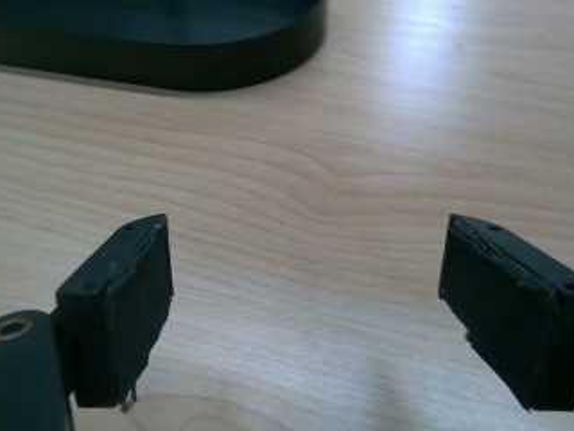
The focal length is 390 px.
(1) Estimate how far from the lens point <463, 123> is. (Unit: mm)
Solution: 210 mm
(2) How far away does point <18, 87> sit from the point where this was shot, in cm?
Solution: 24.2 cm
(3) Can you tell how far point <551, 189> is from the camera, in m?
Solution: 0.181 m
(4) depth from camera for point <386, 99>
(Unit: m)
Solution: 0.224 m
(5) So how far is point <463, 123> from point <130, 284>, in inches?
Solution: 7.7 in
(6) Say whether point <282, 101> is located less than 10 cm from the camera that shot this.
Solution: no
